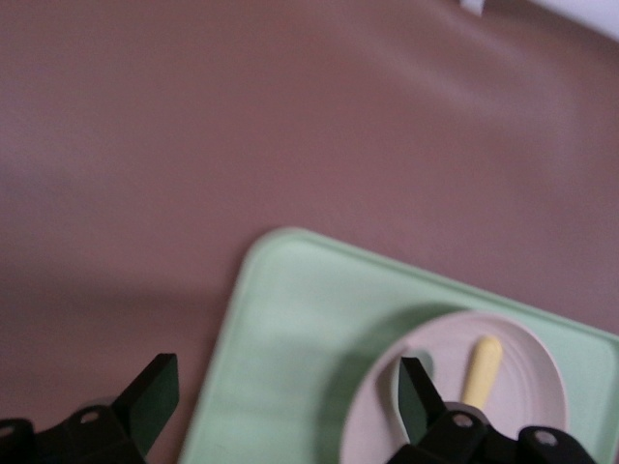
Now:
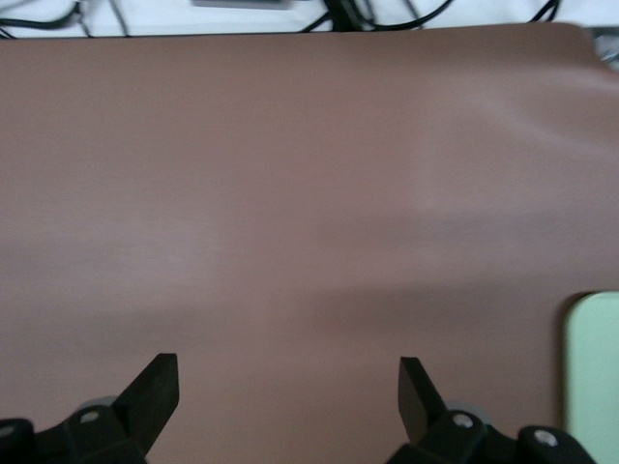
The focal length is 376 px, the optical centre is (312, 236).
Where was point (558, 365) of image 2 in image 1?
[216, 314]
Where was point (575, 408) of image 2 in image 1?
[217, 378]
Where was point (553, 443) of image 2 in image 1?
on the gripper
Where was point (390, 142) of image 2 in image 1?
out of view
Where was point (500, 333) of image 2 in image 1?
[143, 242]
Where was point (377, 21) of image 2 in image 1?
out of view
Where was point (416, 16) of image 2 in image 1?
out of view
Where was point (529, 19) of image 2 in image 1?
out of view
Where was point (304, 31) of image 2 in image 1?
out of view
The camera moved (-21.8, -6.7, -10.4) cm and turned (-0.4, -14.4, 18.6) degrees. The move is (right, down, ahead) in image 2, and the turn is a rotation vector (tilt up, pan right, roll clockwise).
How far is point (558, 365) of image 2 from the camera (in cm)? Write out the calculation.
Match in image 1: (216, 314)
Lens distortion: small
Corrected for the turn = (216, 314) rotated by (0.4, 14.4, -18.6) degrees = (339, 320)
Parallax in x = 339 - 558 = -219 px
Pixels from centre = 339 - 312 = 27 px
Depth = (focal length * move right - pixels from centre * move ahead) / parallax = (376 * (-21.8) - 27 * (-10.4)) / (-219) = (-8196.8 - (-280.8)) / (-219) = -7916 / (-219) = 36.1 cm
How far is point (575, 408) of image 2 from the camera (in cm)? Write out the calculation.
Match in image 1: (217, 378)
Lens distortion: small
Corrected for the turn = (217, 378) rotated by (0.4, 14.4, -18.6) degrees = (360, 380)
Parallax in x = 360 - 575 = -215 px
Pixels from centre = 360 - 312 = 48 px
Depth = (focal length * move right - pixels from centre * move ahead) / parallax = (376 * (-21.8) - 48 * (-10.4)) / (-215) = (-8196.8 - (-499.2)) / (-215) = -7697.6 / (-215) = 35.8 cm
